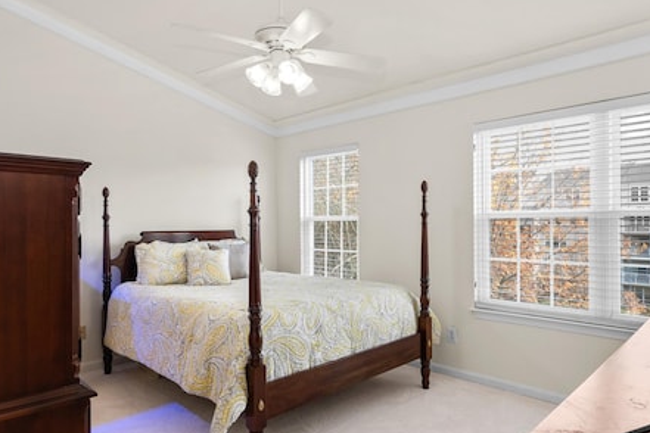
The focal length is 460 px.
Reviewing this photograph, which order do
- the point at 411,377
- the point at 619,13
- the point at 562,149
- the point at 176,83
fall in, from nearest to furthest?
the point at 619,13 < the point at 562,149 < the point at 411,377 < the point at 176,83

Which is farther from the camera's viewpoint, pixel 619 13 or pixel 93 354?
pixel 93 354

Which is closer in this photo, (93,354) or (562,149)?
(562,149)

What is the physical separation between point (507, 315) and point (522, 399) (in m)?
0.57

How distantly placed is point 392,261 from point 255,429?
2088 millimetres

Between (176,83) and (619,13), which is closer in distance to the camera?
(619,13)

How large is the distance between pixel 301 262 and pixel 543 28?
3.16 metres

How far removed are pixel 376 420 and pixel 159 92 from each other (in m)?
3.45

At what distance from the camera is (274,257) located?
5226 mm

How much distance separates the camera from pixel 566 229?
3066mm

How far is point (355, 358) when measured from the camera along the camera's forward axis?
2.90 metres

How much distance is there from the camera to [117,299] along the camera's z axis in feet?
12.3

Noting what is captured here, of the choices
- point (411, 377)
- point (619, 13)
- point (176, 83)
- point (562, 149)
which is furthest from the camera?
point (176, 83)

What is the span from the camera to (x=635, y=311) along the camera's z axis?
2.77 metres

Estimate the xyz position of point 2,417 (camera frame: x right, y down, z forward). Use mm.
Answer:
(-864, 540, 1258)

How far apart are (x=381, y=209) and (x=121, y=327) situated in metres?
2.34

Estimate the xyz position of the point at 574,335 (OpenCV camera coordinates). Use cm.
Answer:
(165, 78, 299)

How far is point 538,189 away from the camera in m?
3.20

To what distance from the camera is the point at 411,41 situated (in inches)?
126

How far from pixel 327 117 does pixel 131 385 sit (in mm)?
2947

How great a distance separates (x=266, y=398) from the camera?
7.83ft

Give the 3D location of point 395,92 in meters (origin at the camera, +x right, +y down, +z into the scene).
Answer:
(0.62, -1.08, 3.97)

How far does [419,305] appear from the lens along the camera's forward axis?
3.46 m
